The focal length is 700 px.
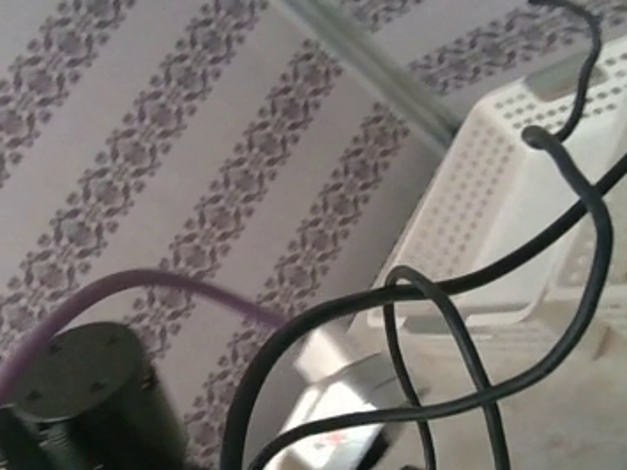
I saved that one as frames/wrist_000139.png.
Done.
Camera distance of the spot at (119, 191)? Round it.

Its depth is about 82 cm.

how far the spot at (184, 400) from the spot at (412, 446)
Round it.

That's roughly 31 cm.

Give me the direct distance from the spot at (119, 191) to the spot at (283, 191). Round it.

Straight line: 22 cm.

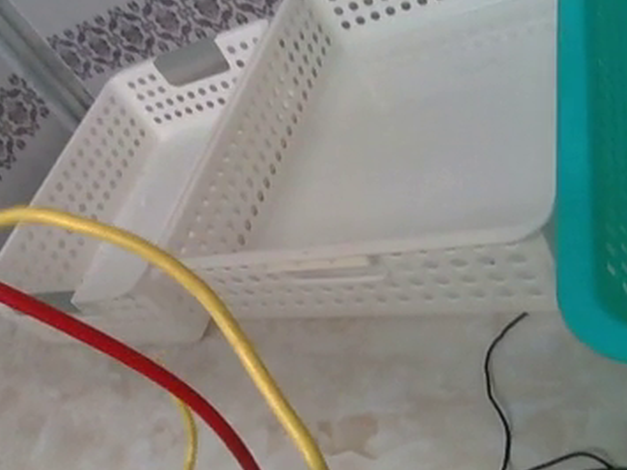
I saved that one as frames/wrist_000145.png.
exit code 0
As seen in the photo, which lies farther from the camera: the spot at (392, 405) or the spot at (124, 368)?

That's the spot at (124, 368).

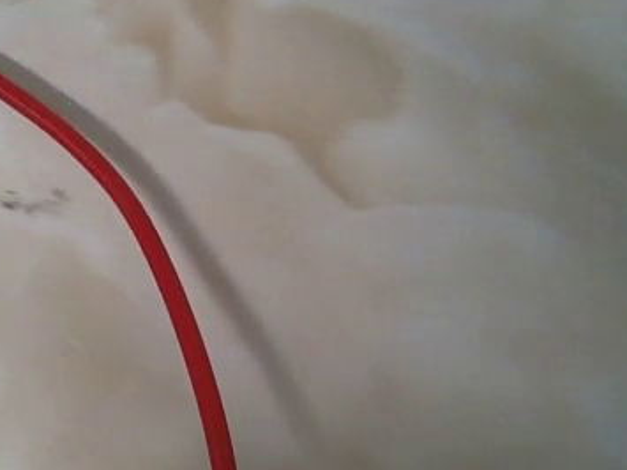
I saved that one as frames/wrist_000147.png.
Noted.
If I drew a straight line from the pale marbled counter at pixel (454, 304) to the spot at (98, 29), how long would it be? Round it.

It's about 7 cm.

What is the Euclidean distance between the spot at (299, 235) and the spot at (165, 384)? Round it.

The distance is about 3 cm.

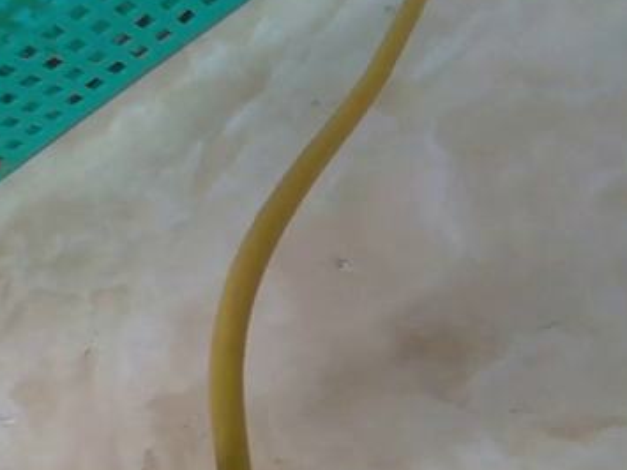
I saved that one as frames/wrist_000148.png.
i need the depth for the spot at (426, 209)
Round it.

The depth is 22 cm.

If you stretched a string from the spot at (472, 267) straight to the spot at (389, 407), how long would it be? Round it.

Around 5 cm, point to point.

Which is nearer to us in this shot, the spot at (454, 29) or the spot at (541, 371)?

The spot at (541, 371) is in front.

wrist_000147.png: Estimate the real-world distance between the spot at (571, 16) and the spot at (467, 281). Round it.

It comes to 5 cm.

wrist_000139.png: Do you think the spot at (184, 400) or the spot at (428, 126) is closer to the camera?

the spot at (184, 400)

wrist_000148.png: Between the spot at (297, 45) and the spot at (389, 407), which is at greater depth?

The farther one is the spot at (297, 45).

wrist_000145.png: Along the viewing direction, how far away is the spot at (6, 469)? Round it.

It's about 52 cm away.

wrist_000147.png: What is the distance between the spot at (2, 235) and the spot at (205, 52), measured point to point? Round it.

4 cm

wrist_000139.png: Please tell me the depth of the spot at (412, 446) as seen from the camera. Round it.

65 cm, roughly.

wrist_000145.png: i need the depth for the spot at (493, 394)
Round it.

Looks like 37 cm.

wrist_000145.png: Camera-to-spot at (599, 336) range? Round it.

Somewhere near 25 cm.

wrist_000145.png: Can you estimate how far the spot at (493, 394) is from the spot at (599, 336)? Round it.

I'd say 13 cm.

